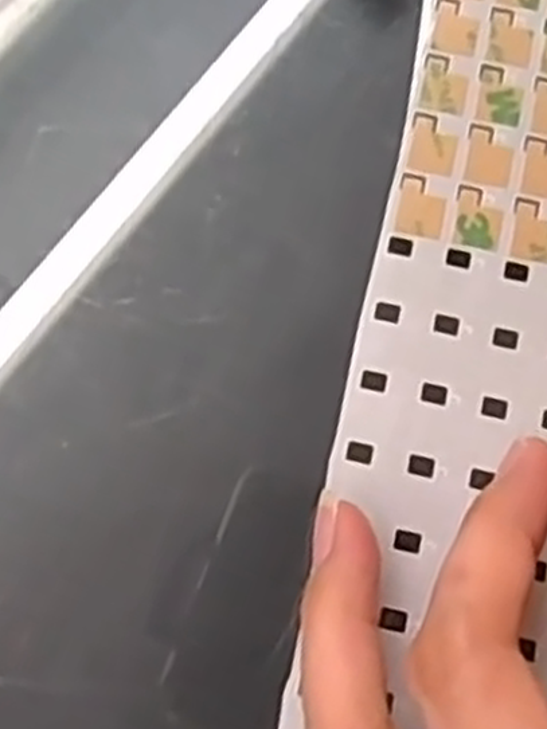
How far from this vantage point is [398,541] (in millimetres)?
197

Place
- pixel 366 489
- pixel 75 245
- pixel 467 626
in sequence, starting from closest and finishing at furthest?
pixel 467 626
pixel 366 489
pixel 75 245

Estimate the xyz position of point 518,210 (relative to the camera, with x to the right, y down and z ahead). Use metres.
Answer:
(0.051, -0.032, 0.217)

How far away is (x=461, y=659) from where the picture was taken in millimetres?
154

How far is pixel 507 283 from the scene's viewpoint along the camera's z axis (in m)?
0.212

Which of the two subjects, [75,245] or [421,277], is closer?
[421,277]

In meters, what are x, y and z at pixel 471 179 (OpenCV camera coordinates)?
(0.041, -0.039, 0.218)

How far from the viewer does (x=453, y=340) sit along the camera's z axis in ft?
0.682

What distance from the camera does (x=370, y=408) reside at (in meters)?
0.203

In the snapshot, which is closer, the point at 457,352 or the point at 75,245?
the point at 457,352

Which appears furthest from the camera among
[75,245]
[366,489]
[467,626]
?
[75,245]

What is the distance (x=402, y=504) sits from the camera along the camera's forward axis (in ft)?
0.651

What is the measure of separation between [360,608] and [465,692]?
26 millimetres

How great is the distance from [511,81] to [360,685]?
0.131m

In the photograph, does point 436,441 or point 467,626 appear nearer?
point 467,626

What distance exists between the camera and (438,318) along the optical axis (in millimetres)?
209

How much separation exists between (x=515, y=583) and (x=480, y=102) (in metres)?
0.107

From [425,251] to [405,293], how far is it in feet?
0.033

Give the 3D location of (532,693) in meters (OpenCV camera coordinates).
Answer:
(0.038, 0.048, 0.155)

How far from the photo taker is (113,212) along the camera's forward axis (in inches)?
33.81

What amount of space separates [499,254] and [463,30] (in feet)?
0.173

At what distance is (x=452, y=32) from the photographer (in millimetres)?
228
